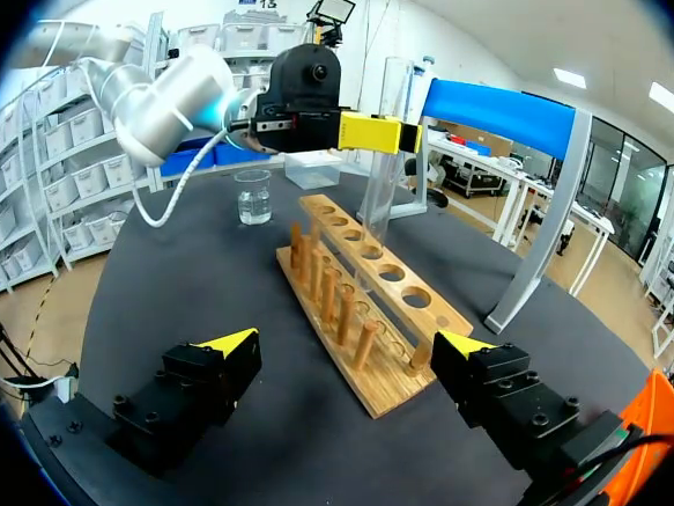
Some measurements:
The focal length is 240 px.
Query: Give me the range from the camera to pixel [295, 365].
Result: 20.3 cm.
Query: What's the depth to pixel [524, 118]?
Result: 18.5 cm.
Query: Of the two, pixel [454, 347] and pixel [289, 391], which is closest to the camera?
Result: Pixel [454, 347].
